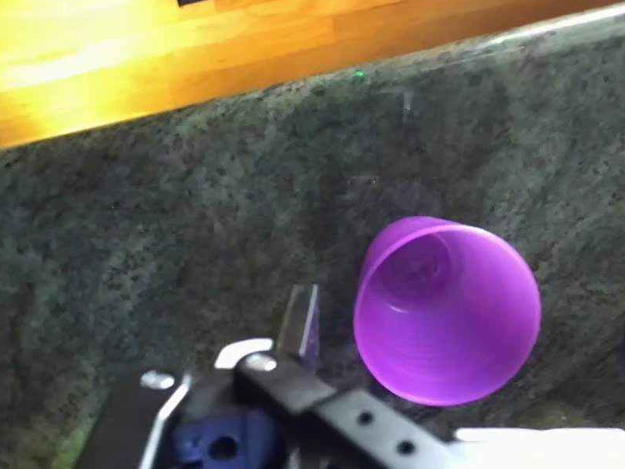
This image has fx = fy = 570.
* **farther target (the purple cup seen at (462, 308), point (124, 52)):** point (124, 52)
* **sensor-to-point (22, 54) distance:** 121.5 cm
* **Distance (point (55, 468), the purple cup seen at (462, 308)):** 24.5 cm
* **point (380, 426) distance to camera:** 8.9 cm
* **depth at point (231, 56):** 120.9 cm
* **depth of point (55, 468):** 33.5 cm
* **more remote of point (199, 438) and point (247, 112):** point (247, 112)
